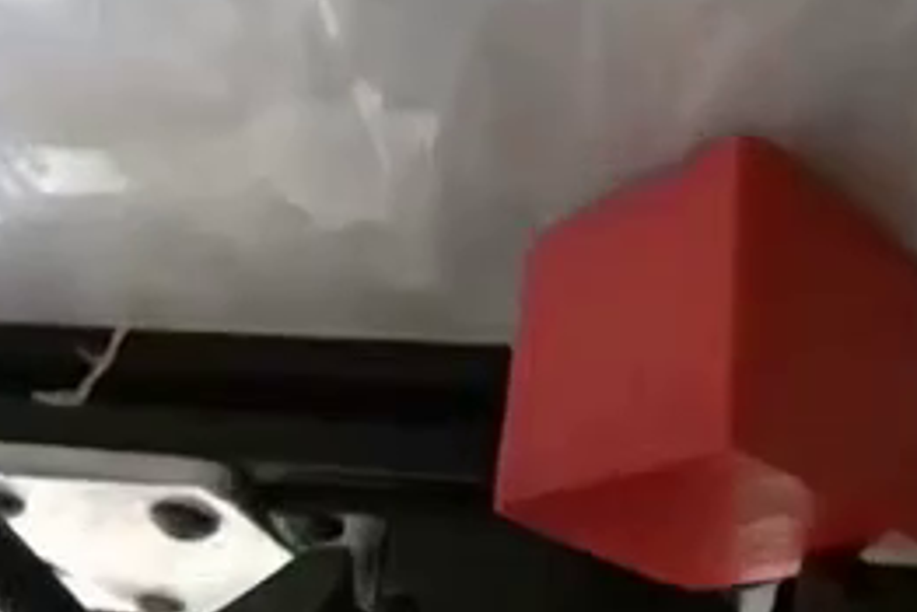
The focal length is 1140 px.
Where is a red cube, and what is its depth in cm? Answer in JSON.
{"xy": [726, 372], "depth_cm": 8.9}
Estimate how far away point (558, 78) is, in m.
0.10
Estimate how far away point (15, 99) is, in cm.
11.3
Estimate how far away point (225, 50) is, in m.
0.10
